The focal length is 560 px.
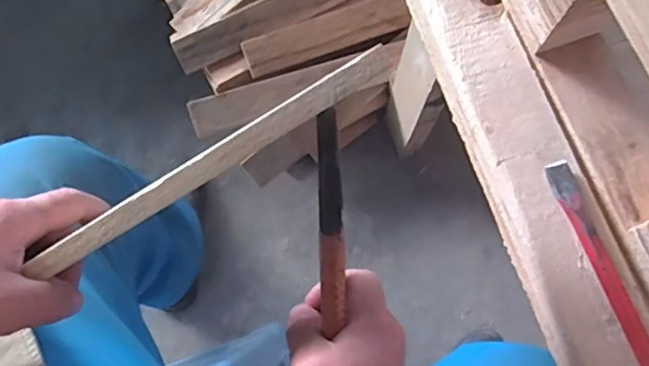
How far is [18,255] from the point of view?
31.9 centimetres

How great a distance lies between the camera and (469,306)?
1.008 metres

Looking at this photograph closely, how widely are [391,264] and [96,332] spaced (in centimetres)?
65.2

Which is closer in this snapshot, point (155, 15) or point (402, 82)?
point (402, 82)

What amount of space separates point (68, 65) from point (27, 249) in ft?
3.043

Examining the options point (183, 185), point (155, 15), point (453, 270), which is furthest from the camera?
point (155, 15)

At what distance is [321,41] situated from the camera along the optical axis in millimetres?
977

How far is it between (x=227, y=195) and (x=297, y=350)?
0.732 m

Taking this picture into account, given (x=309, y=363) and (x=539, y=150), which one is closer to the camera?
(x=309, y=363)

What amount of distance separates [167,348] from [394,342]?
715 mm

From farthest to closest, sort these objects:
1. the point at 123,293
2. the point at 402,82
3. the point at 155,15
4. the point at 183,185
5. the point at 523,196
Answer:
the point at 155,15
the point at 402,82
the point at 123,293
the point at 523,196
the point at 183,185

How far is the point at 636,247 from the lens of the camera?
1.276ft

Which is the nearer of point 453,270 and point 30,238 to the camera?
point 30,238

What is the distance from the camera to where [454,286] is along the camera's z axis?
102.5cm

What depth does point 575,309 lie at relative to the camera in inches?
14.83

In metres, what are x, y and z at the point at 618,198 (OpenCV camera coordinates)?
(0.209, 0.011, 0.399)

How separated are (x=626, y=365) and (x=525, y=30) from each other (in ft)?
0.824

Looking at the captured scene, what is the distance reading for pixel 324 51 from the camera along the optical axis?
97.5cm

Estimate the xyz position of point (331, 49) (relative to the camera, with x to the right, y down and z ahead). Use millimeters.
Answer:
(12, -232, 978)

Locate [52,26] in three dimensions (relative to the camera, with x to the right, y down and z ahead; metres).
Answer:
(-0.564, -0.325, 1.165)

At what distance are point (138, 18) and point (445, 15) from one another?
0.877 metres

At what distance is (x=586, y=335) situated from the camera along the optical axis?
372 millimetres

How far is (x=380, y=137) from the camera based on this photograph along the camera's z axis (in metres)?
1.082
